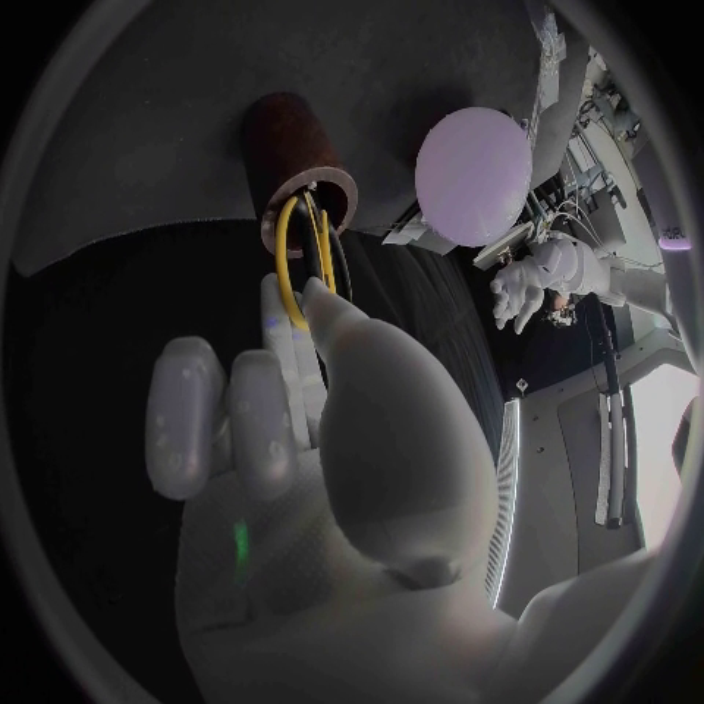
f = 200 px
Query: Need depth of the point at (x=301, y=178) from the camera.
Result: 108 mm
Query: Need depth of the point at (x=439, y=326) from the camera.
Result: 1297 mm
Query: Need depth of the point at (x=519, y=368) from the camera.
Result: 2213 mm
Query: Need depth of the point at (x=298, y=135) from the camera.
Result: 109 mm
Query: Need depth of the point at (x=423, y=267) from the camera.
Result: 1423 mm
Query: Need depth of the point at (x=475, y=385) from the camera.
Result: 1575 mm
